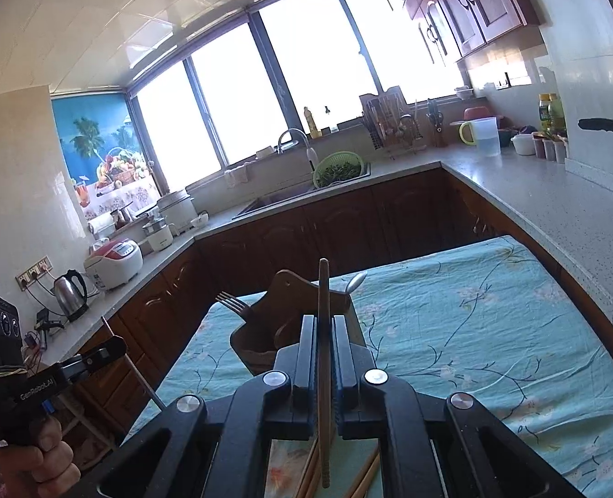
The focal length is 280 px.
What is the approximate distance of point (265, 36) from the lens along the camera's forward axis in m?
1.759

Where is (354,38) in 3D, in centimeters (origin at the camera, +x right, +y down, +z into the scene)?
(35.4, -164.8, 171.8)

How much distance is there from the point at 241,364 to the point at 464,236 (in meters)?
0.974

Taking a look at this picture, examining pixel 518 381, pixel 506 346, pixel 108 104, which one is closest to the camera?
pixel 518 381

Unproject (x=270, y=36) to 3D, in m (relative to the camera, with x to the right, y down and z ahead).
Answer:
(-0.314, -1.705, 1.765)

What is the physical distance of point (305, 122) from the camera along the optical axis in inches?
80.86

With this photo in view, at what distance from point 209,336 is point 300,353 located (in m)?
0.553

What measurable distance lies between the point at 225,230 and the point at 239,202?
734 millimetres

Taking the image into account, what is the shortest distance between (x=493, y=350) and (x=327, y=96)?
2147mm

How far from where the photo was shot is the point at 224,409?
0.227 feet

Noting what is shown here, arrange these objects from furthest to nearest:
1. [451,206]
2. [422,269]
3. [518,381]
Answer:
[451,206]
[422,269]
[518,381]

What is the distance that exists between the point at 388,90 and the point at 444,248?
3.649ft

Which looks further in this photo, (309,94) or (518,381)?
(309,94)

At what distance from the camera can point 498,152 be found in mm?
894

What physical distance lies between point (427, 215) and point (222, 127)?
183.0 centimetres

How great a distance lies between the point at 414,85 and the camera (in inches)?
71.30

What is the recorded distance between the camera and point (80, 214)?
134.3 centimetres

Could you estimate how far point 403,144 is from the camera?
1483 mm

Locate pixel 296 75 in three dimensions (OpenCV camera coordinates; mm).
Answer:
(-96, -1369, 1919)

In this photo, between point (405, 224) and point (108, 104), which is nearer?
point (405, 224)

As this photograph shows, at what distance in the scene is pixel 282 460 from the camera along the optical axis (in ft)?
0.865

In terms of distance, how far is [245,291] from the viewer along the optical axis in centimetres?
166.3
